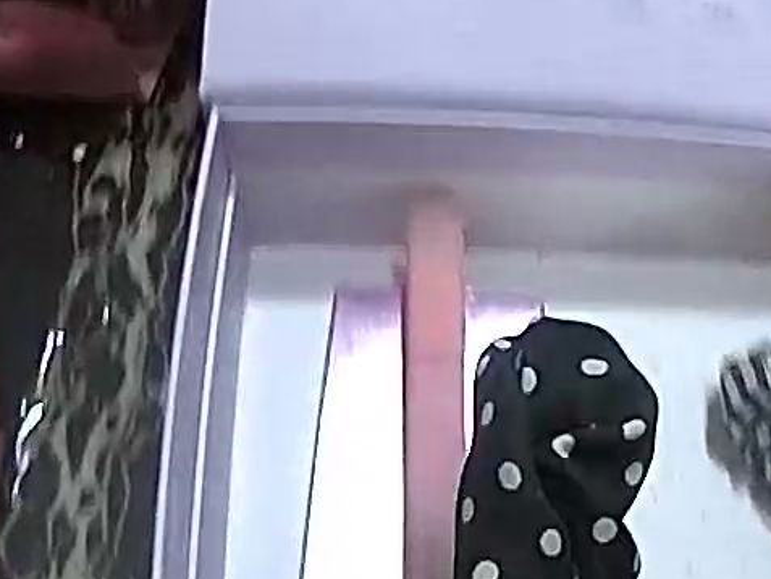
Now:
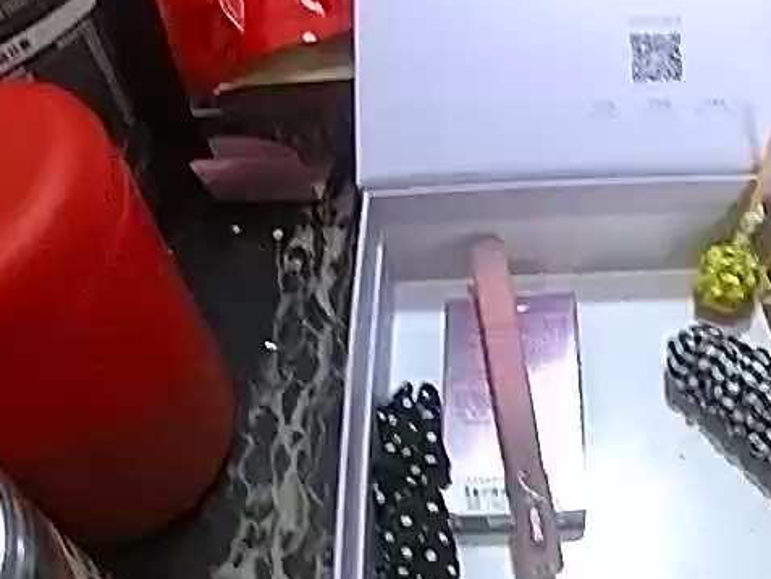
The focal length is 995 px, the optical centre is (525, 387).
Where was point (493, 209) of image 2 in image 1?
[440, 153]
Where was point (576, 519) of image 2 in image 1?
out of view
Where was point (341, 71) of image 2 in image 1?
out of view
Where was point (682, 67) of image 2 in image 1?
out of view
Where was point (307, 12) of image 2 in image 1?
out of view
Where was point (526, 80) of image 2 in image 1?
out of view
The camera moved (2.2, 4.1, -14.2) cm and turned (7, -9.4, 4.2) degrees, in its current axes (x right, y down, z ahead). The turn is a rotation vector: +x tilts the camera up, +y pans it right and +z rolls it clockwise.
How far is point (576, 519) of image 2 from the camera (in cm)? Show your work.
Match in image 1: out of view, so can't triangulate
Depth: about 33.8 cm
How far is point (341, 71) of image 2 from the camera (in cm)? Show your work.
Match in image 1: out of view, so can't triangulate
Depth: about 37.0 cm
